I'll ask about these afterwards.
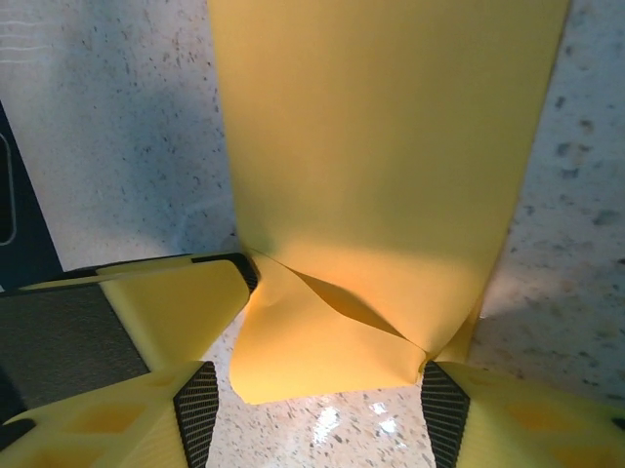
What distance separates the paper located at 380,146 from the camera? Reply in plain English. The paper located at 380,146 sits 9 cm from the camera.
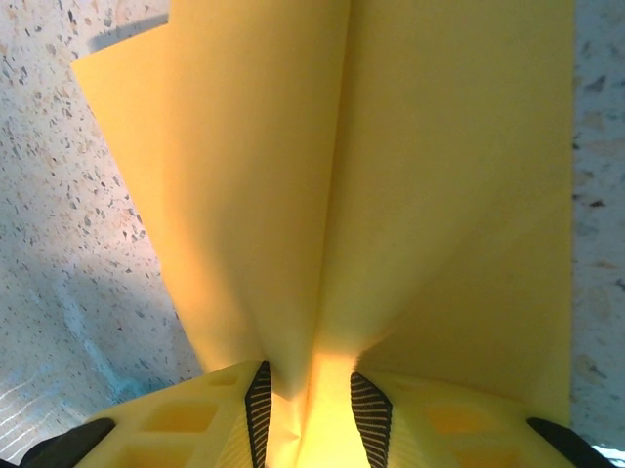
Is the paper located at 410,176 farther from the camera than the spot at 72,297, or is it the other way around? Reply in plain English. Between the paper located at 410,176 and the spot at 72,297, the more distant from the lens is the spot at 72,297.
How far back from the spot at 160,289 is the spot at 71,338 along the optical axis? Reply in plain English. The additional distance from the camera to the spot at 71,338, beyond the spot at 160,289, is 6 cm.
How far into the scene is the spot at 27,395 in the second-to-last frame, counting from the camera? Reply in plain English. The spot at 27,395 in the second-to-last frame sits 10 cm from the camera.
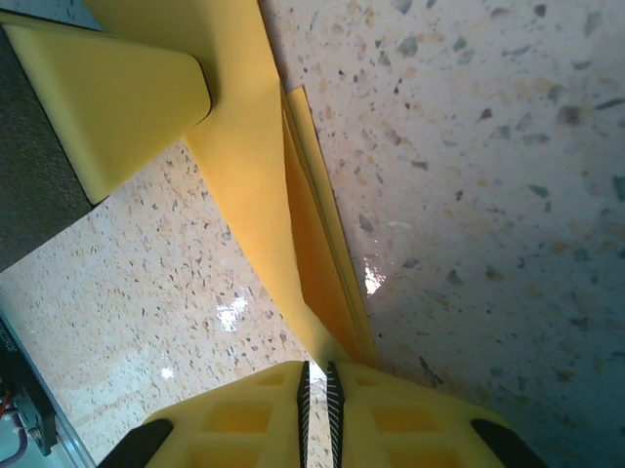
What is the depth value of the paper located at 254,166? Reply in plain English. Looking through the camera, the paper located at 254,166 is about 10 cm away.
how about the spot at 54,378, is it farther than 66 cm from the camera no
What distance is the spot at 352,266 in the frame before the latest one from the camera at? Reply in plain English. The camera sees the spot at 352,266 in the frame before the latest one at a depth of 8 cm.
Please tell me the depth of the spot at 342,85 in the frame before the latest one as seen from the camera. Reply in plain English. The estimated depth of the spot at 342,85 in the frame before the latest one from the camera is 6 cm.
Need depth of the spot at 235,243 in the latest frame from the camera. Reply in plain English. The spot at 235,243 in the latest frame lies at roughly 11 cm from the camera.
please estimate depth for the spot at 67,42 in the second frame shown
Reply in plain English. The distance from the camera to the spot at 67,42 in the second frame shown is 9 cm.
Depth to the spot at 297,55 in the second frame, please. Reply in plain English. The spot at 297,55 in the second frame appears at a camera distance of 6 cm.
